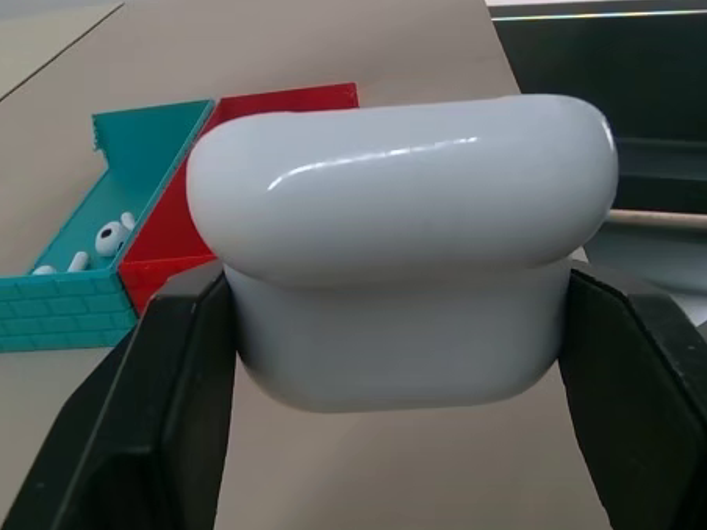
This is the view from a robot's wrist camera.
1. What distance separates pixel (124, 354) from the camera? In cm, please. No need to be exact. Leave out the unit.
7
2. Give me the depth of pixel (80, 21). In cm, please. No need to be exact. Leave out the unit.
65
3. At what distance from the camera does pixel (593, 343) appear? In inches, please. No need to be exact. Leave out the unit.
3
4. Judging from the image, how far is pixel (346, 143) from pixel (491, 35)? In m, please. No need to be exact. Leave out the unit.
0.38
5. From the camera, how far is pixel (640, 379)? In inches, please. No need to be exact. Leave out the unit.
3
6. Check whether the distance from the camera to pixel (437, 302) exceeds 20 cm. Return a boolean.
False
